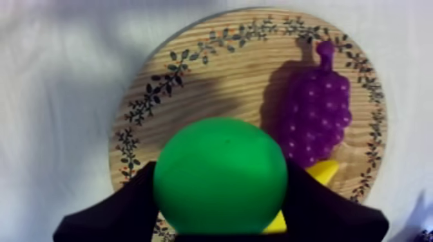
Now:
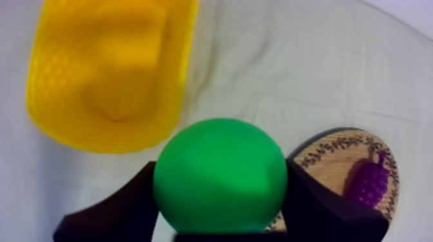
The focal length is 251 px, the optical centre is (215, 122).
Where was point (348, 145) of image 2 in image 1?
[242, 42]
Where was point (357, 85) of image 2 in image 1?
out of view
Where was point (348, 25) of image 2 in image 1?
out of view
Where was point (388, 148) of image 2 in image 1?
[344, 36]
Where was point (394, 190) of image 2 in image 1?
[377, 112]
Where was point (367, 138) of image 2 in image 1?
[287, 20]
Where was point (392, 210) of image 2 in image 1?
[380, 145]
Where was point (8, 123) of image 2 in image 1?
out of view
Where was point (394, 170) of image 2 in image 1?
[369, 75]
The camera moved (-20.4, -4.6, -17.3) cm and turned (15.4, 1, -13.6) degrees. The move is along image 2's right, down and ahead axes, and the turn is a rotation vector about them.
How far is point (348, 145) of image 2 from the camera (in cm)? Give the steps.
In image 1: (242, 42)
Lens distortion: too large to triangulate
Depth by eye: about 39.3 cm
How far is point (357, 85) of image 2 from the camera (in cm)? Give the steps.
In image 1: out of view, so can't triangulate
Depth by eye: about 40.0 cm
